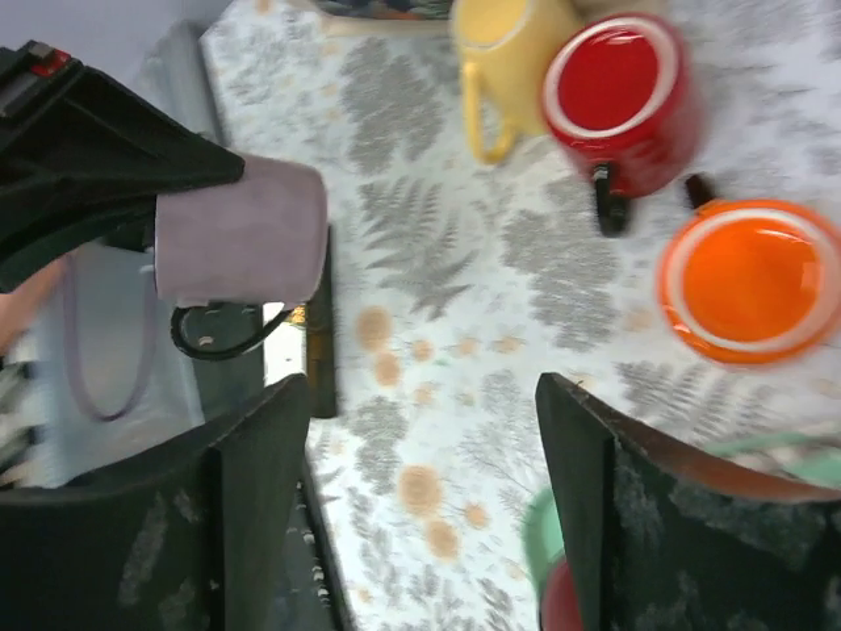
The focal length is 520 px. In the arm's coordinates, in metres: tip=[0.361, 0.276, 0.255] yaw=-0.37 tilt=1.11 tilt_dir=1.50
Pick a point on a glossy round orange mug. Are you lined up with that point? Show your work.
Glossy round orange mug: pixel (749, 276)
Going straight down, the gripper lands at: (601, 394)
Gap right in the picture ≈ 0.092 m
Gap up in the picture ≈ 0.054 m
Picture right, in the arm's axes = (cos(yaw), sin(yaw)) = (cos(-0.37), sin(-0.37)) = (0.932, -0.362)
Picture up, in the arm's axes = (-sin(yaw), cos(yaw)) = (0.362, 0.932)
Move = gap right × picture right + gap up × picture up = 0.092 × (0.932, -0.362) + 0.054 × (0.362, 0.932) = (0.105, 0.017) m
New position = tip + move = (0.361, 0.276) + (0.105, 0.017) = (0.466, 0.293) m
Distance to move = √(0.105² + 0.017²) = 0.106 m
Lined up (within 0.02 m)? 0.106 ≥ 0.02, so no
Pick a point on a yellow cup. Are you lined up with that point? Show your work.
Yellow cup: pixel (509, 40)
Going straight down, the gripper lands at: (601, 394)
Gap right in the picture ≈ -0.018 m
Gap up in the picture ≈ 0.209 m
Picture right, in the arm's axes = (cos(yaw), sin(yaw)) = (cos(-0.37), sin(-0.37)) = (0.932, -0.362)
Picture up, in the arm's axes = (-sin(yaw), cos(yaw)) = (0.362, 0.932)
Move = gap right × picture right + gap up × picture up = -0.018 × (0.932, -0.362) + 0.209 × (0.362, 0.932) = (0.059, 0.201) m
New position = tip + move = (0.361, 0.276) + (0.059, 0.201) = (0.420, 0.477) m
Distance to move = √(0.059² + 0.201²) = 0.209 m
Lined up (within 0.02 m)? 0.209 ≥ 0.02, so no
